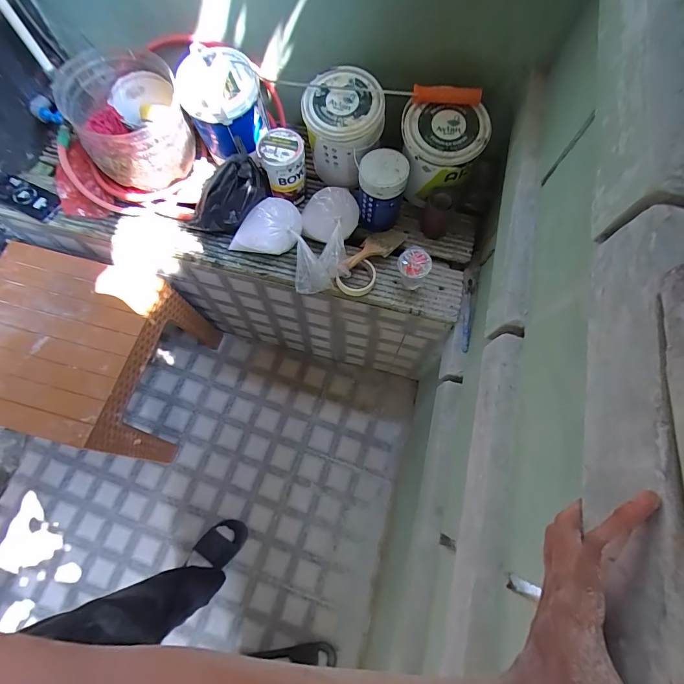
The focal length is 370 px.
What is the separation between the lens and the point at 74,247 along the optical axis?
95.2 centimetres

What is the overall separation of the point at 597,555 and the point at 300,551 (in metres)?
1.129

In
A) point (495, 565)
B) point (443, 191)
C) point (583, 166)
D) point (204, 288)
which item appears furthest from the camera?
point (204, 288)

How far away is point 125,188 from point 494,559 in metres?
1.026

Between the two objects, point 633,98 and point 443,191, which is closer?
point 633,98

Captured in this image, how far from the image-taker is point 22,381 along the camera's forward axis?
0.853 meters

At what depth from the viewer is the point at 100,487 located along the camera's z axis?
119.4 cm

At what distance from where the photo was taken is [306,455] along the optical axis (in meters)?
1.267

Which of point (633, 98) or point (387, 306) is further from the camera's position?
point (387, 306)

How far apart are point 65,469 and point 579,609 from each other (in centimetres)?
144.7

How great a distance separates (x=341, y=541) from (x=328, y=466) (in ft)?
0.765

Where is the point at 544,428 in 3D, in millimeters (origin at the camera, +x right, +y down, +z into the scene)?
(254, 109, 464)

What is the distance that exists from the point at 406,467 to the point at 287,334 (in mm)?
602

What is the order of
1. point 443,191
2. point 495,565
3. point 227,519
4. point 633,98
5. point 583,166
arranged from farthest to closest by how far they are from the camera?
point 227,519 → point 443,191 → point 583,166 → point 495,565 → point 633,98

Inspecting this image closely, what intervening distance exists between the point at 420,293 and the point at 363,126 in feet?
1.238

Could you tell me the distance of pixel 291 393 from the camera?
52.69 inches

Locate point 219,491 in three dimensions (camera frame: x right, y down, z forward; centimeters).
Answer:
(-40.4, 49.1, 121.5)

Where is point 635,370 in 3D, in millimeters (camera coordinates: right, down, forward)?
(216, 21, 272)

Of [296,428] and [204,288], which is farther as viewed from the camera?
[296,428]

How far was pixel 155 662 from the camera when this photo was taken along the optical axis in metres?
0.210

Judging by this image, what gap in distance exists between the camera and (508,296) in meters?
0.585

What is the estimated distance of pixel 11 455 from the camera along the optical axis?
1.159 metres

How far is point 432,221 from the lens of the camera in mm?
923
